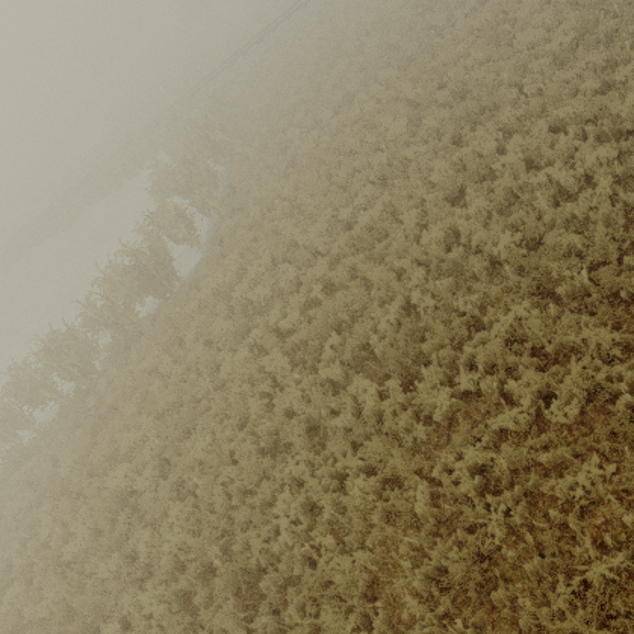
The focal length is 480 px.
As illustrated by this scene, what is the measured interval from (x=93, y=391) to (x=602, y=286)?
14125 millimetres

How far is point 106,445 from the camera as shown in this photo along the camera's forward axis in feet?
40.8

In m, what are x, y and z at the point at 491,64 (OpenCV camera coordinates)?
(4.55, -6.71, 12.63)

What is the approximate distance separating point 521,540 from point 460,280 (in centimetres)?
462

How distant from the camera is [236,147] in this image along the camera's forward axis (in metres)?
21.1

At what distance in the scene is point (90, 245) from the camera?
95.4 ft

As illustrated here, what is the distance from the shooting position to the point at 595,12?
11.6 meters

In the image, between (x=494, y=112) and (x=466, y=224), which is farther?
(x=494, y=112)

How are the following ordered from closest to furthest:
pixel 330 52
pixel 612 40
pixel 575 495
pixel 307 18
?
pixel 575 495, pixel 612 40, pixel 330 52, pixel 307 18

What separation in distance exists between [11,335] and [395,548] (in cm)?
2845

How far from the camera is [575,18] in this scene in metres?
12.0

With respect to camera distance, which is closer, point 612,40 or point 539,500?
point 539,500

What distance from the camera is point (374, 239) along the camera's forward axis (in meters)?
11.8

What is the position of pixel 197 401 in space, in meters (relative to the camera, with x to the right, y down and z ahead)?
(-3.08, 2.10, 12.32)

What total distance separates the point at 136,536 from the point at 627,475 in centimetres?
882

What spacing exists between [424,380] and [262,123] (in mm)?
16572

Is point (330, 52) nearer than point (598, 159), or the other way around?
point (598, 159)

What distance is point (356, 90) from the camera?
17315 millimetres

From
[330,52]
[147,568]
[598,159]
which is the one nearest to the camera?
[598,159]

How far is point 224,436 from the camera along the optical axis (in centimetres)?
1048

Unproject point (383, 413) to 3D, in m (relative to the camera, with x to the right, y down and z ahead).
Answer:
(1.13, 1.66, 8.88)

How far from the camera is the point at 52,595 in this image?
10.4m

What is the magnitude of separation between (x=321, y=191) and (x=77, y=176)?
34175 mm
